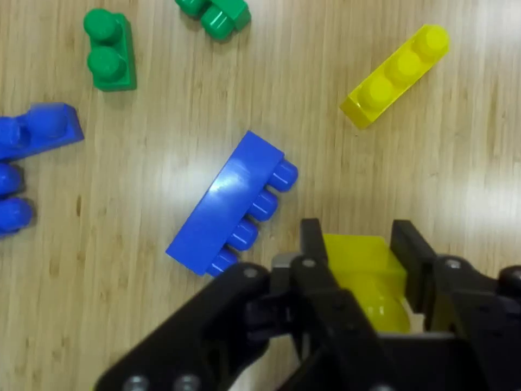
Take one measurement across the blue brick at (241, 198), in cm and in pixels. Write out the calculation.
True size ~ 12.5 cm
Edges: (192, 271), (276, 149)
Apparent size = sqrt((276 - 192)**2 + (271 - 149)**2) = 148 px
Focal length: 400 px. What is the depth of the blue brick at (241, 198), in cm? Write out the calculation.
Depth = focal length * true size / apparent size = 400 * 12.5 / 148 = 33.8 cm
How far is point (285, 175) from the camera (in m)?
0.34
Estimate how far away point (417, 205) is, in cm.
38.0
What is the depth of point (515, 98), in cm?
38.6
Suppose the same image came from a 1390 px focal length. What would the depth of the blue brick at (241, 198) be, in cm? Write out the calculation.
Depth = focal length * true size / apparent size = 1390 * 12.5 / 148 = 117.4 cm
